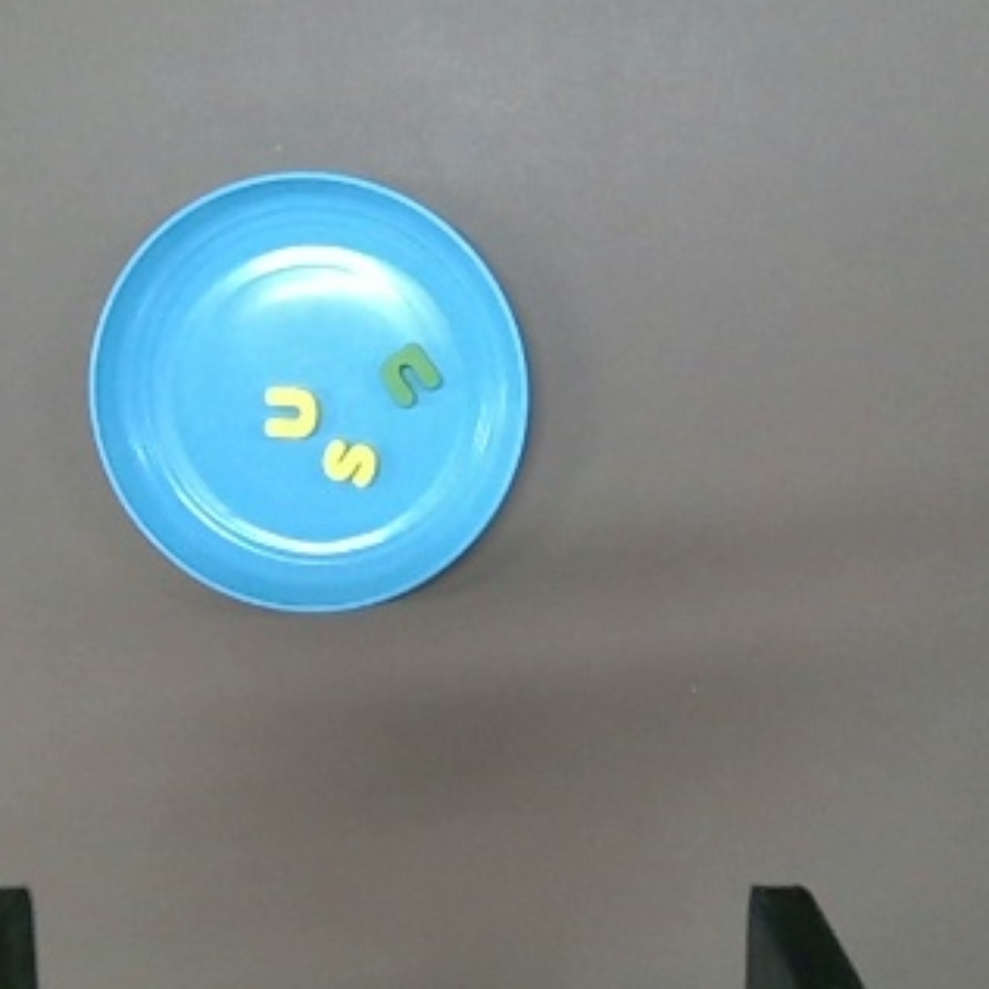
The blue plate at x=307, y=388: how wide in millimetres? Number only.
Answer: 196
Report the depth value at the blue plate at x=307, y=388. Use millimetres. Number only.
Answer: 559
